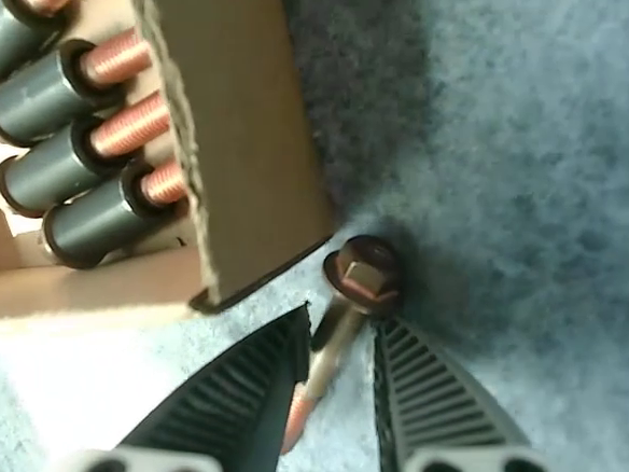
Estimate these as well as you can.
Check if pixel (51, 164) is closer to camera than pixel (292, 56). Answer yes or no. no
Has the bolt seen at (360, 272) got more than 60 millimetres of space between it and the camera? Answer yes or no. yes
From this vantage point, how far off is pixel (149, 101) (mm)? 125 millimetres
distance from the bolt seen at (360, 272) to pixel (502, 180) (mm)? 36 millimetres
Pixel (155, 208) is how far from the camera (mm)? 133 millimetres
What distance is pixel (322, 246) from the camera at (mm)? 125 millimetres
For this image, determine the depth of pixel (502, 180). [mm] 102 millimetres
What depth would a depth sensor at the camera report for pixel (607, 325) (mm)? 100 millimetres
